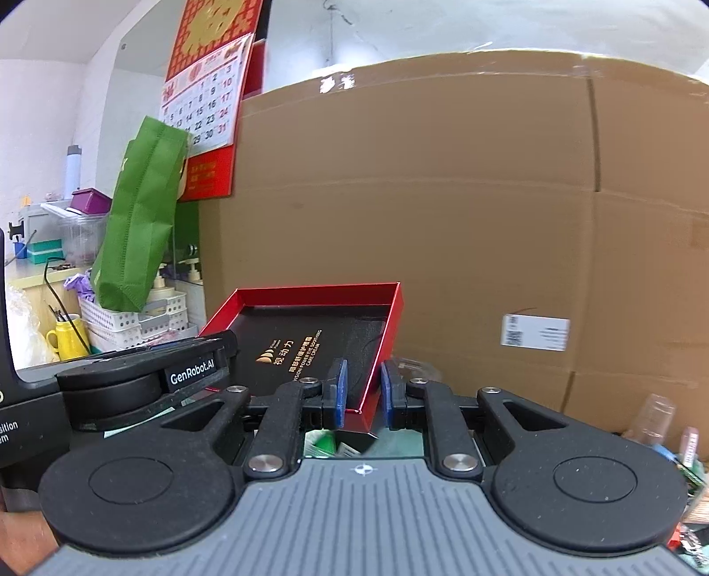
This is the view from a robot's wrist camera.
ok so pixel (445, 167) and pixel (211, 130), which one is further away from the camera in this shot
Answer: Pixel (211, 130), I'd say.
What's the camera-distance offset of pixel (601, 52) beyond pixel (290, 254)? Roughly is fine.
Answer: It's 14 centimetres deeper.
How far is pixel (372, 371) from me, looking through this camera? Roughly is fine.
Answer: Roughly 14 centimetres.
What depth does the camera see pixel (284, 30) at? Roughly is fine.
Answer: The depth is 102 centimetres.
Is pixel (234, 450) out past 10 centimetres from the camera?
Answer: no
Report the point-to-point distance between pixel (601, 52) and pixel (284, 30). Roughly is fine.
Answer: 118 centimetres
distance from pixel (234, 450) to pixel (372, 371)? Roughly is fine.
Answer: The distance is about 8 centimetres.
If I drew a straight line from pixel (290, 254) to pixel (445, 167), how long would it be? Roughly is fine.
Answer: Somewhere around 26 centimetres.
